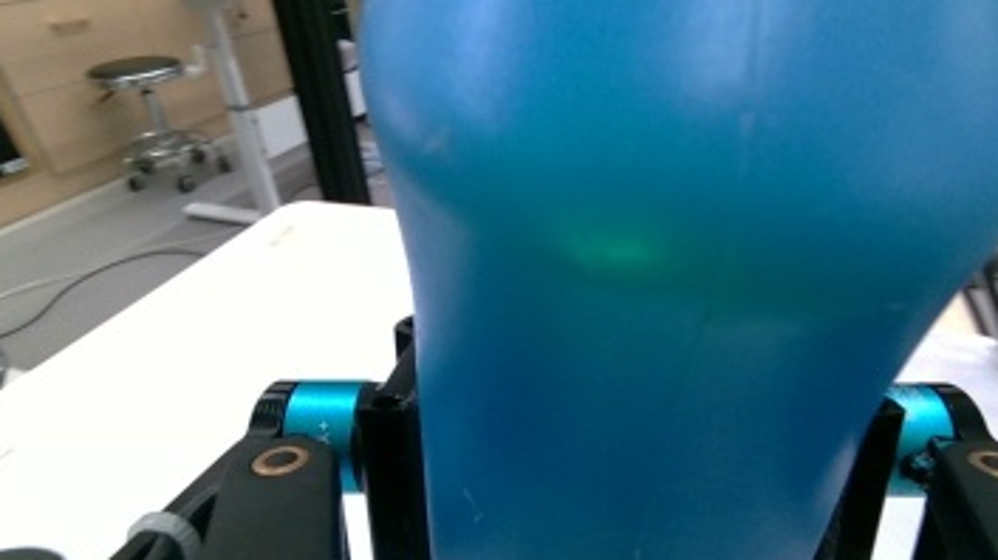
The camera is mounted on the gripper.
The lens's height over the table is 22.4 cm.
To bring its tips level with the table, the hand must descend 15.3 cm.
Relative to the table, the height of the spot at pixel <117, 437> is 0.0 cm.
